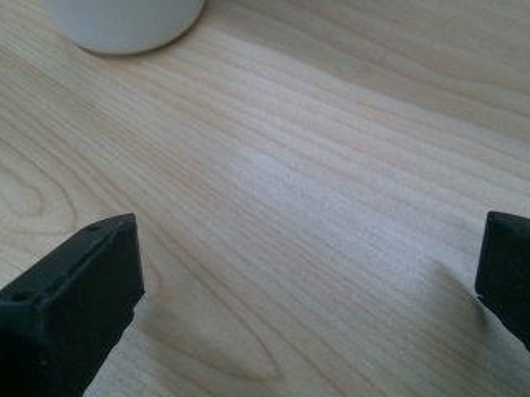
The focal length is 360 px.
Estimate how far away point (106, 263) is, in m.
0.071
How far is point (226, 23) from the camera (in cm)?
15.5
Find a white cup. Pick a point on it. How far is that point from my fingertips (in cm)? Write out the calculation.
Where the fingertips would meet: at (304, 226), depth ≈ 11.2 cm
White cup: at (115, 27), depth ≈ 13.5 cm
Ahead = object depth − fingertip depth = 13.5 − 11.2 = 2.3 cm
Right of the fingertips ≈ -7.0 cm
Down from the fingertips ≈ -7.4 cm
Straight-line distance = √(ahead² + right² + down²) = √(2.3² + (-7.0)² + (-7.4)²) = 10.4 cm
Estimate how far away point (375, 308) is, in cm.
10.0
